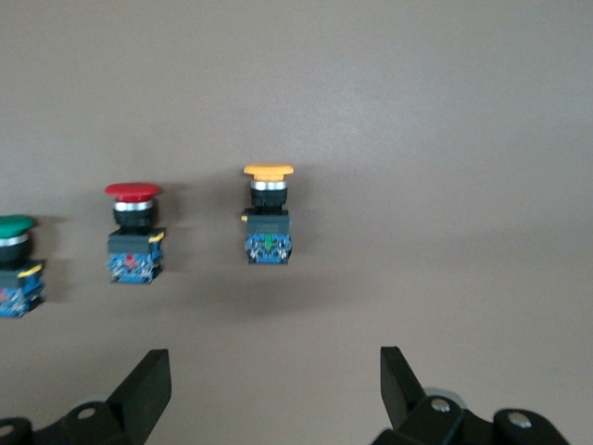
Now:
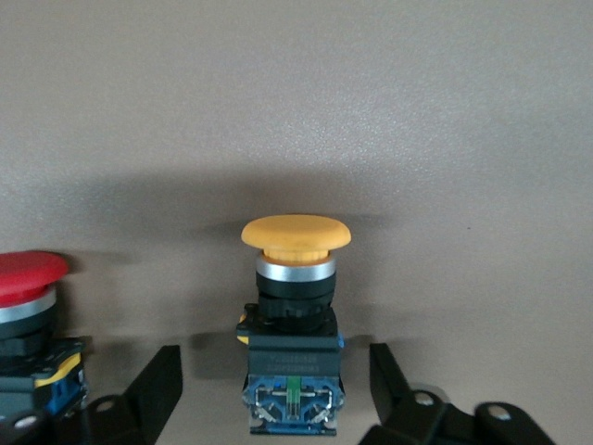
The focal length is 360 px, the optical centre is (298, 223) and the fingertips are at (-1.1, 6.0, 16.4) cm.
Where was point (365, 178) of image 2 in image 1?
[301, 146]
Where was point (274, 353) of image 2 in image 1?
[259, 223]
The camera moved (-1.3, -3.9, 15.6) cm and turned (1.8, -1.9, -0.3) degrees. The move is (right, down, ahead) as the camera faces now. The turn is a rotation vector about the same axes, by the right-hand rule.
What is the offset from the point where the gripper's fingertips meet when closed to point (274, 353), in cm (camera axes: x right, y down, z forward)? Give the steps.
Match in image 1: (259, 223)
Lens distortion: small
Corrected for the turn = (259, 223) rotated by (-1.8, 1.9, 0.3) degrees = (271, 234)
Disparity in y = 234 - 353 = -119 px
Pixels from centre = 234 - 223 = 11 px
Depth = (focal length · move down - pixels from centre · move ahead) / disparity = (360 · (-3.9) - 11 · 15.6) / (-119) = (-1404 - 171.6) / (-119) = -1575.6 / (-119) = 13.2 cm
Right of the camera = (x - centre x) · depth / focal length = (274 - 298) · 13.2 / 360 = -0.9 cm
Down from the camera = (y - centre y) · depth / focal length = (353 - 223) · 13.2 / 360 = 4.8 cm
Offset = (right, down, depth) - fingertips = (-0.9, 4.8, 13.2) - (-1.1, 6.0, 16.4) = (0.2, -1.2, -3.2) cm
Would the fingertips close on that exact spot? maybe
